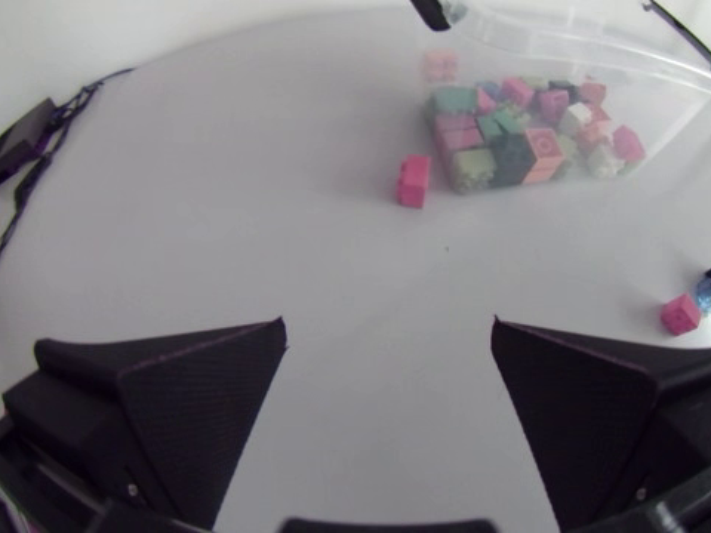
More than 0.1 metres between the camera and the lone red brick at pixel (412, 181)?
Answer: Yes
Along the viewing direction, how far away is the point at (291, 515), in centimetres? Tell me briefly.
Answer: The distance from the camera to the point at (291, 515) is 19.2 centimetres.
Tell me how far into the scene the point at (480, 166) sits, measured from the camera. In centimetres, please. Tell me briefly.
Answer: The camera is separated from the point at (480, 166) by 24.3 centimetres.
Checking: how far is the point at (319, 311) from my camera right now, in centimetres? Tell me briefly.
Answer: The camera sees the point at (319, 311) at a depth of 25.1 centimetres.
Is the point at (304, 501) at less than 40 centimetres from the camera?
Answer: Yes
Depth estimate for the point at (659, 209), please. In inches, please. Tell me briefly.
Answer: The point at (659, 209) appears at a camera distance of 10.2 inches.
